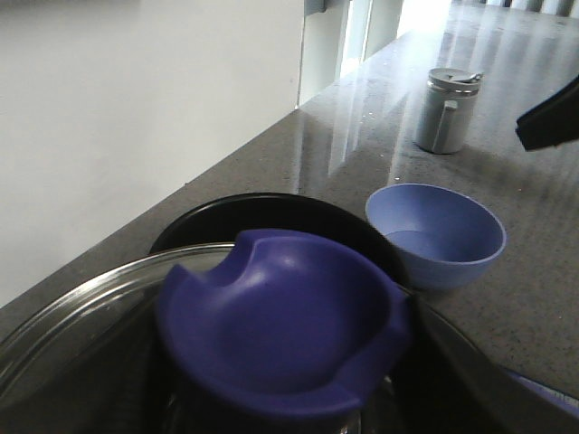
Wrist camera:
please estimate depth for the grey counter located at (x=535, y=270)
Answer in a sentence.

It's about 53.3 centimetres away.

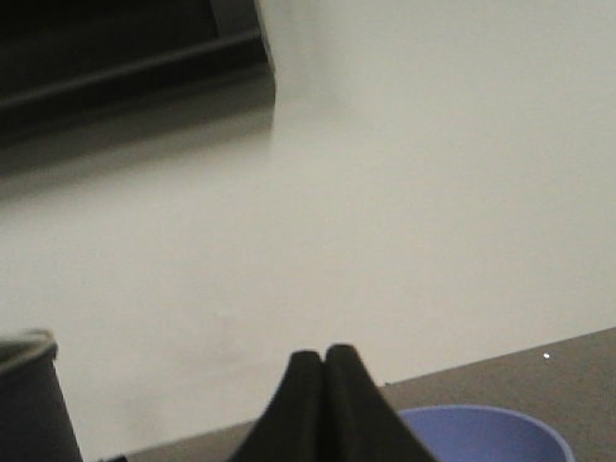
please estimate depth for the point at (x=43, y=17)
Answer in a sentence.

It's about 57.3 centimetres away.

